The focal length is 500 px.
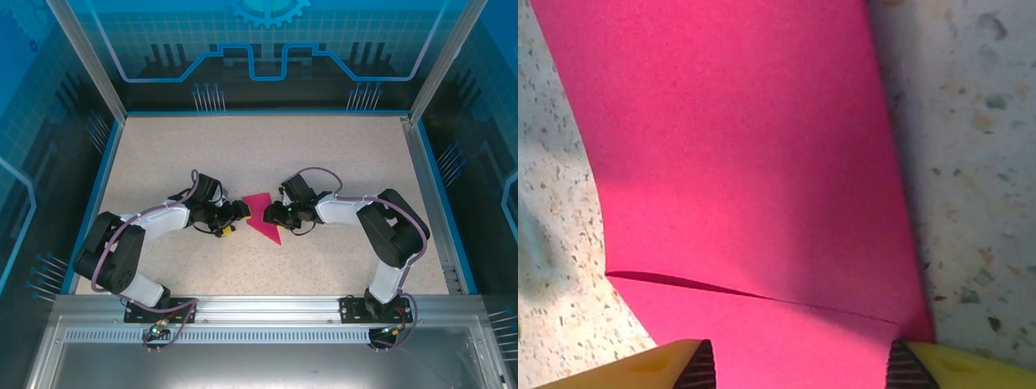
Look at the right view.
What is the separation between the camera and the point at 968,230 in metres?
0.078

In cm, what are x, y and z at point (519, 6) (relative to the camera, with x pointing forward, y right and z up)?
(14.9, -7.7, 5.6)

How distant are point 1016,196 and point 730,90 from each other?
5.6 centimetres

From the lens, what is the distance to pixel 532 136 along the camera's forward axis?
0.166 meters

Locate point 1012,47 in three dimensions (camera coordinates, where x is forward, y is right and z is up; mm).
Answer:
(66, 33, 20)

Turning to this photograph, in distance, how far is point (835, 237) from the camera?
92 millimetres

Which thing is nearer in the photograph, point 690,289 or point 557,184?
point 690,289

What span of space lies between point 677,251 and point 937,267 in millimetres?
67

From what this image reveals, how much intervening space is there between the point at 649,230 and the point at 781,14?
0.070m

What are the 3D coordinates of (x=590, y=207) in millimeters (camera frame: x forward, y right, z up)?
(153, -56, -4)

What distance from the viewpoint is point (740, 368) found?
0.122 metres

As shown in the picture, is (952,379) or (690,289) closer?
(952,379)

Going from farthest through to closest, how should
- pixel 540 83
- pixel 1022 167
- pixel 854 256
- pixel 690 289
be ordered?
pixel 540 83 > pixel 690 289 > pixel 854 256 > pixel 1022 167

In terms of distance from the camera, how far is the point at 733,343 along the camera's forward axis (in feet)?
0.398

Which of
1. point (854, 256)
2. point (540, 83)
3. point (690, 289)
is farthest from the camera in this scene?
point (540, 83)

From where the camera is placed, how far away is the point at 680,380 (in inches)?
2.92

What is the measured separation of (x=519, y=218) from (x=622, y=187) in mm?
79

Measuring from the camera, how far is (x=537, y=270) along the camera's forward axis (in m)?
0.191

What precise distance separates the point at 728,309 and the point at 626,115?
54mm

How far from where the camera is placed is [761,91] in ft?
0.308

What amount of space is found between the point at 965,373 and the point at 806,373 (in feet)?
0.137

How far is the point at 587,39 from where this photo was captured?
0.417 ft

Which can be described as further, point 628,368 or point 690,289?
point 690,289
